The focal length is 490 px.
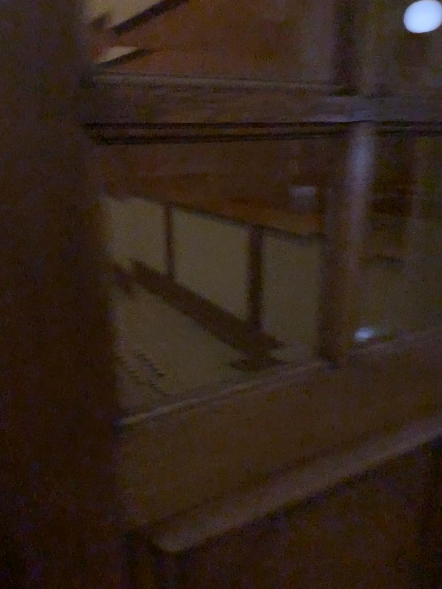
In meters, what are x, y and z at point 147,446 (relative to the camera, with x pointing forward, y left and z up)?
(0.61, 0.09, -0.20)

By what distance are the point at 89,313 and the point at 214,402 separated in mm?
240

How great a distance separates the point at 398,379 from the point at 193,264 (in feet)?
9.09

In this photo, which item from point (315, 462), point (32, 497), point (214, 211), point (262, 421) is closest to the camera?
point (32, 497)

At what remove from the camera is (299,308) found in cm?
255

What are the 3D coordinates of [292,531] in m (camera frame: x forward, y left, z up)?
(0.86, -0.13, -0.43)

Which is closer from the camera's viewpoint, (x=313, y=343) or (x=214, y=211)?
(x=313, y=343)

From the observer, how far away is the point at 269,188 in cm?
255

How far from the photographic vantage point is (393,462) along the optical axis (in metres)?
0.84

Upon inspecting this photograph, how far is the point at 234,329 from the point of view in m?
3.12

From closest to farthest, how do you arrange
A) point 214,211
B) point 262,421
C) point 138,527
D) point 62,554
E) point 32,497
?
1. point 32,497
2. point 62,554
3. point 138,527
4. point 262,421
5. point 214,211

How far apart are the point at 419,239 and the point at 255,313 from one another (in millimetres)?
2291

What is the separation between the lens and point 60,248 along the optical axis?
1.53 ft

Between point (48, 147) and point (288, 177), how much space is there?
2047mm

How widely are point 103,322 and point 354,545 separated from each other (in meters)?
0.79

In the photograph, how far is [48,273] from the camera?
1.54ft

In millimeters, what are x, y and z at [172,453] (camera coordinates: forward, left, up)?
(630, 61, -213)

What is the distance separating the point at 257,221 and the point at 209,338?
1054 mm

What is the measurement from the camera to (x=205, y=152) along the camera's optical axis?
10.1 ft

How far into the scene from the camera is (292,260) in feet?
8.31

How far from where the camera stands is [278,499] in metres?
0.72

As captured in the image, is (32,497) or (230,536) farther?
(230,536)
